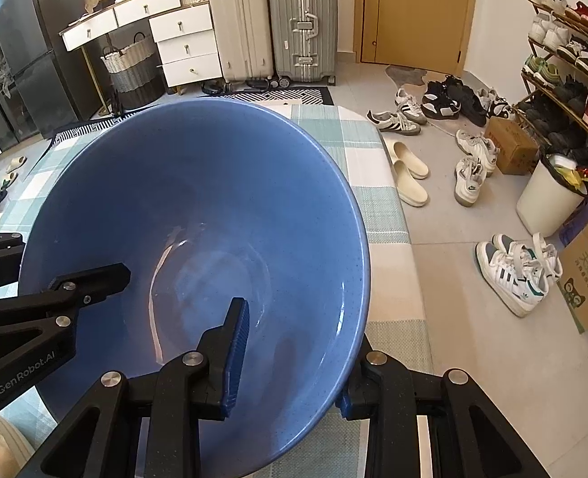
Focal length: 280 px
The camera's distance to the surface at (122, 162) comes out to 0.137 meters.
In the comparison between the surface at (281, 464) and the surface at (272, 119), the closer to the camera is the surface at (272, 119).
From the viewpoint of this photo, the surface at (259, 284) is 0.166 meters away.
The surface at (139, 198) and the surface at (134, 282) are 0.056 meters apart.
